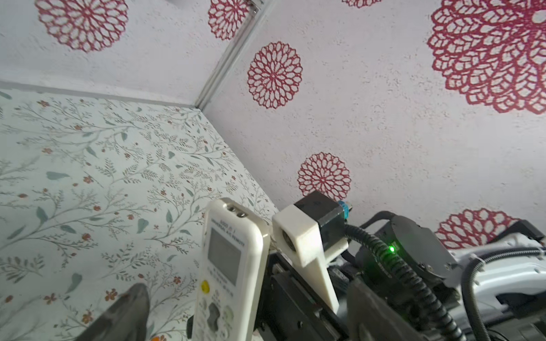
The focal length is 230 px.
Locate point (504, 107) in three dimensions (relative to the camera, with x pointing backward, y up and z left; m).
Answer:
(-0.585, 0.137, -0.529)

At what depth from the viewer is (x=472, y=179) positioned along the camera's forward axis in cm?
63.1

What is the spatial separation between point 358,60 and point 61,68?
0.763 m

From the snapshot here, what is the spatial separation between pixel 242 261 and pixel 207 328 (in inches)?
2.76

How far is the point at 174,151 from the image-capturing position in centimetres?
60.9

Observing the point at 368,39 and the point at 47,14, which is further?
the point at 368,39

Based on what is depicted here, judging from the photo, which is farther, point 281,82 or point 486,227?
point 281,82

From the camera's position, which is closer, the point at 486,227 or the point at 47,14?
the point at 47,14

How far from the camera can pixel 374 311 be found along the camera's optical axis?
79 mm

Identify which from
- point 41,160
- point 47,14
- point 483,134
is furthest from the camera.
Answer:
point 483,134

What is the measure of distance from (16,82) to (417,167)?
97.4cm

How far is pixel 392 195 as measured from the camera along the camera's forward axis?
70.7 centimetres

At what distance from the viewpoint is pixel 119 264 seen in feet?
1.138

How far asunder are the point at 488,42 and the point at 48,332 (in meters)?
0.941

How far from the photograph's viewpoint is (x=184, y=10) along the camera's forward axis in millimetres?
594

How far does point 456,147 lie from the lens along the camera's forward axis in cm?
63.2

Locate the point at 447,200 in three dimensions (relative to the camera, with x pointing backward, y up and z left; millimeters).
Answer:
(-659, -72, -454)

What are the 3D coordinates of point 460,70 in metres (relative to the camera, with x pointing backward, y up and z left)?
(-0.602, 0.229, -0.451)

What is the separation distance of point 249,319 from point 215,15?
77.1 cm

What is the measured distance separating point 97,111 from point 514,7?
0.968m

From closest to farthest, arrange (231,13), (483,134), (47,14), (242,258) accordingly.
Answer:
(242,258), (47,14), (483,134), (231,13)

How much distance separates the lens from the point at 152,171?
0.512 metres

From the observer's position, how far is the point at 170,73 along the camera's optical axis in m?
0.717
